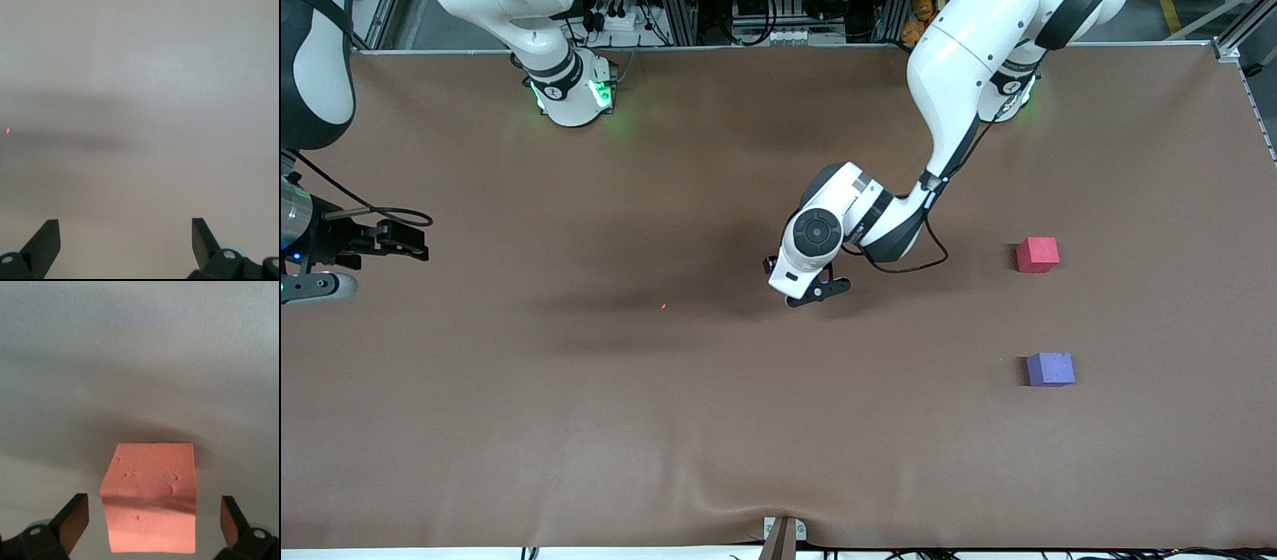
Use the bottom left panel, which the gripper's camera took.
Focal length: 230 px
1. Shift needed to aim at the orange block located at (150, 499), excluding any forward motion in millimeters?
1 to the left and 20 up
